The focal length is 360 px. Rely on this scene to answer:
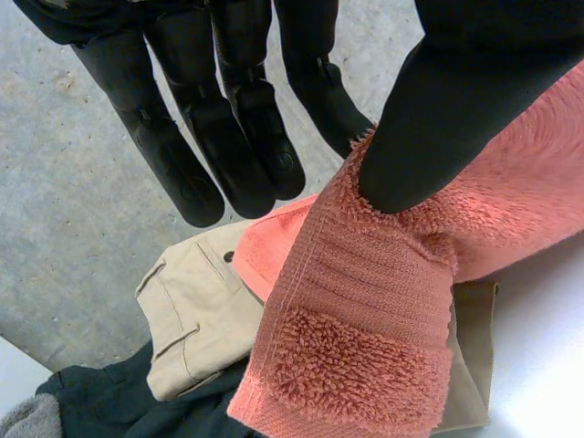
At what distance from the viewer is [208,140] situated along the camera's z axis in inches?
4.77

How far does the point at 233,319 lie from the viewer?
34.0 cm

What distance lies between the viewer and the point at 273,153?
13.0cm

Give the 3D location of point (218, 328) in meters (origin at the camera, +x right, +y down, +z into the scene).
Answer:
(-0.071, 0.101, 0.341)

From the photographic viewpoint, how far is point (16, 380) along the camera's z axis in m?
0.51

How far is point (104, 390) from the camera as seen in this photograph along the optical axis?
16.88 inches

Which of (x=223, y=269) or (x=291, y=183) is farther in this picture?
(x=223, y=269)

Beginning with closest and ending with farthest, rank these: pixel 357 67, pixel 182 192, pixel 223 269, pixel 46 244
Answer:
pixel 182 192 < pixel 223 269 < pixel 46 244 < pixel 357 67

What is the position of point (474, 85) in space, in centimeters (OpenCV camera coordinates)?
(3.2, -2.4, 6.3)

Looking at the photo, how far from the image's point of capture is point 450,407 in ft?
0.62

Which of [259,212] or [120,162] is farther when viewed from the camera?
[120,162]

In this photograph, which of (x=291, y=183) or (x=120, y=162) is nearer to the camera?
(x=291, y=183)

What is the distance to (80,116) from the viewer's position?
1.681 ft

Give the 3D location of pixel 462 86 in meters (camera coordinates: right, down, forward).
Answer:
(0.030, -0.024, 0.064)

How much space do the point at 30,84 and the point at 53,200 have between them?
16.1 centimetres

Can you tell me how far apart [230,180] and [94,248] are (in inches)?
20.44

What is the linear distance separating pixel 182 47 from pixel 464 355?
23.0 centimetres

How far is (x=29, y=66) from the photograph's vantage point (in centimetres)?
48.2

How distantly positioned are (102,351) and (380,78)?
2.239ft

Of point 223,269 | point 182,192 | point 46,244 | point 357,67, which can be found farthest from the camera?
point 357,67

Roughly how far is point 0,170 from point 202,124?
53.3cm

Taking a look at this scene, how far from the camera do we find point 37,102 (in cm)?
49.3

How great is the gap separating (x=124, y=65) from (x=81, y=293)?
56.1 centimetres
